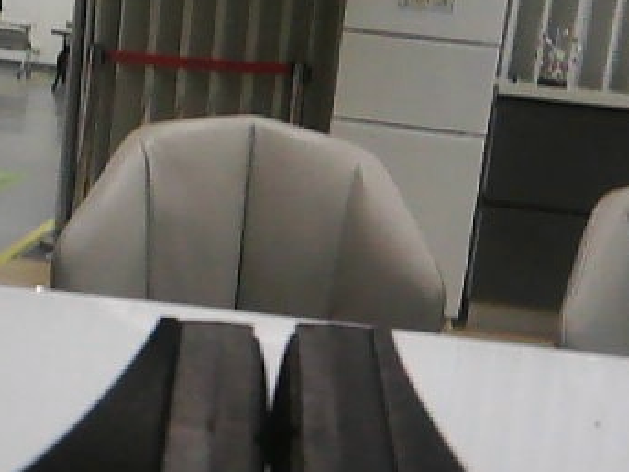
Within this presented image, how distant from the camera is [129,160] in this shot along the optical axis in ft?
3.851

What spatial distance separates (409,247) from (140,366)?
3.453 feet

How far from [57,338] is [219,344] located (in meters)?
0.741

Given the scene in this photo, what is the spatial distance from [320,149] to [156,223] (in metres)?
0.244

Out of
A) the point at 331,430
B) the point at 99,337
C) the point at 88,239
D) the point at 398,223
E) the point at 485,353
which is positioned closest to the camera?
the point at 331,430

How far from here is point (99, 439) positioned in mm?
87

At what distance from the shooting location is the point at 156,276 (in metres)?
1.157

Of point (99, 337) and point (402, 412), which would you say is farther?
point (99, 337)

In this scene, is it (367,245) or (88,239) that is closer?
(88,239)

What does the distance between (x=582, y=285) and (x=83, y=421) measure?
104.1 cm

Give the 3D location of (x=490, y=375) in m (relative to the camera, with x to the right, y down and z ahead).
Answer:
(0.163, 0.129, 0.854)

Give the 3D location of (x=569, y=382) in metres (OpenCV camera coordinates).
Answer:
(0.237, 0.136, 0.863)

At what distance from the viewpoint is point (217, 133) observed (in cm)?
122.4

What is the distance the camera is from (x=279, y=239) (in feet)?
3.954

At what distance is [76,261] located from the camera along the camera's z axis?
3.514ft

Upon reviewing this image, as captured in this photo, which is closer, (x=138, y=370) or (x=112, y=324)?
(x=138, y=370)

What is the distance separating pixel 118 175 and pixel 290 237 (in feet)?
0.794

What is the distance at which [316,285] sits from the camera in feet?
3.907

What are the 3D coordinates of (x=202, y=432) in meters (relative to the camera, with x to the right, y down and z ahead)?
(-0.011, 0.019, 0.090)

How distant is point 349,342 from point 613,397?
78.6 centimetres

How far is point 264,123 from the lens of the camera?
4.108 feet

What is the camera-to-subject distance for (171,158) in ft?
3.881

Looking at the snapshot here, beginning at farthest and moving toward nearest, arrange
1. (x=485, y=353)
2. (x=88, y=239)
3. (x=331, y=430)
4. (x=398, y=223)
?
1. (x=398, y=223)
2. (x=88, y=239)
3. (x=485, y=353)
4. (x=331, y=430)
